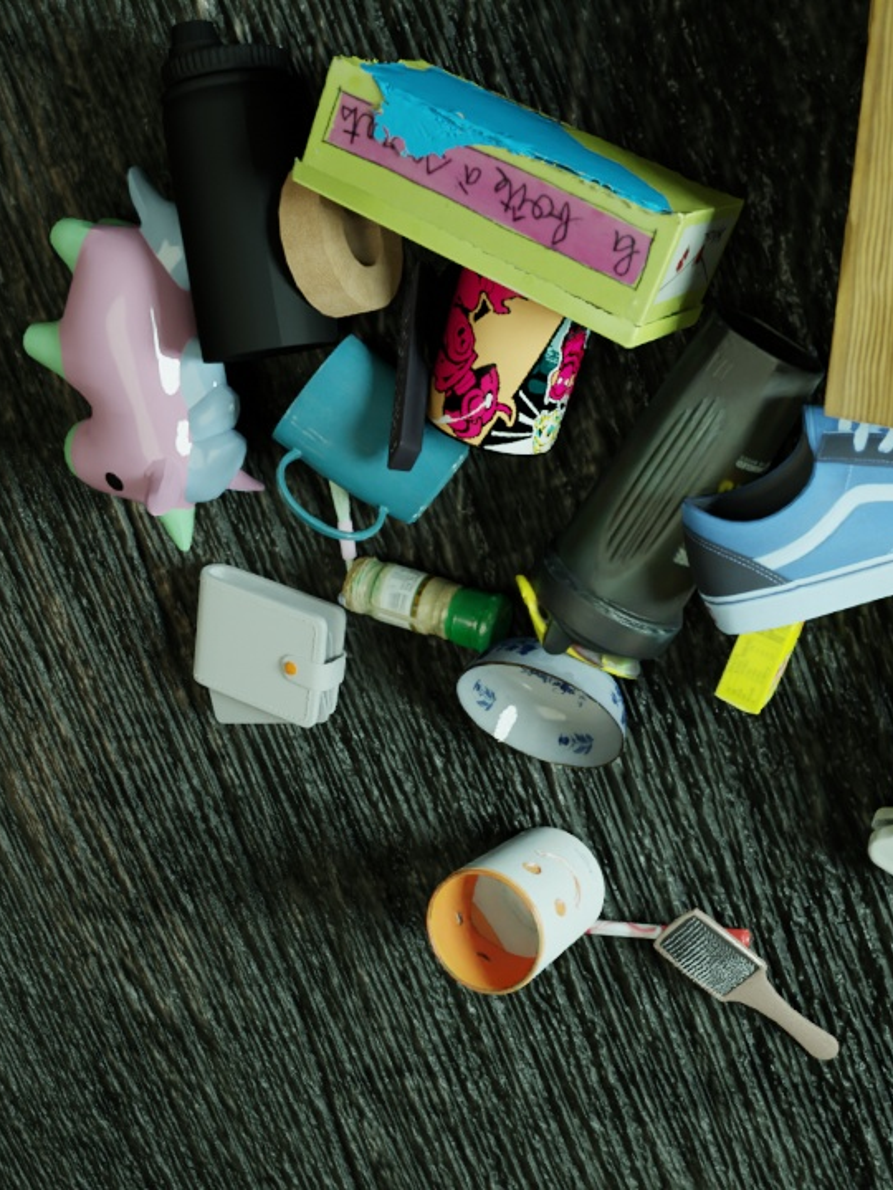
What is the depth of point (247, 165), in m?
0.884
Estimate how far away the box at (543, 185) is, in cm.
83.9
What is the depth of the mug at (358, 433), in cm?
94.8
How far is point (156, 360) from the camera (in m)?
0.940
